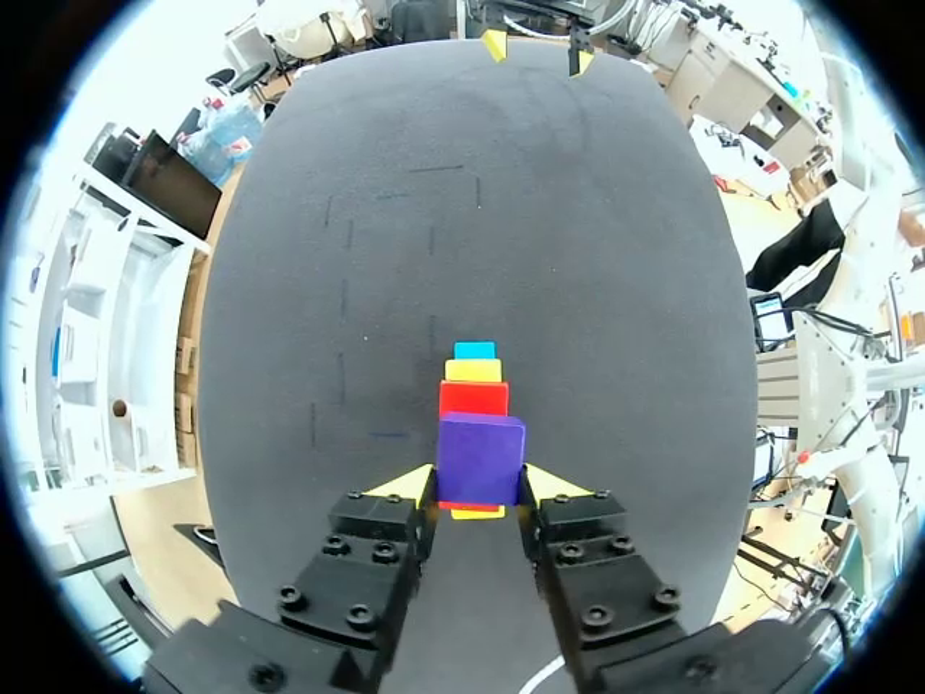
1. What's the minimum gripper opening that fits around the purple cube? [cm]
3.2 cm
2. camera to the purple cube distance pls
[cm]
10.9 cm
